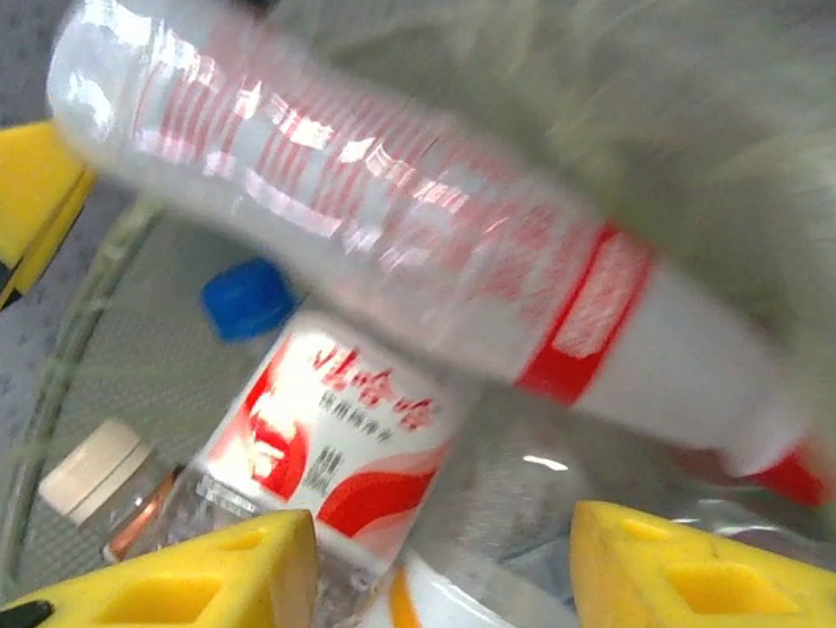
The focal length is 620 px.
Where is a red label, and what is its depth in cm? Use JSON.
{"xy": [601, 302], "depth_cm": 13.4}
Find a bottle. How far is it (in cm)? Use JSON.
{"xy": [455, 246], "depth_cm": 13.2}
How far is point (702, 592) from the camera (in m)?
0.072
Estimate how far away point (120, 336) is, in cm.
22.0
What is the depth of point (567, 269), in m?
0.133
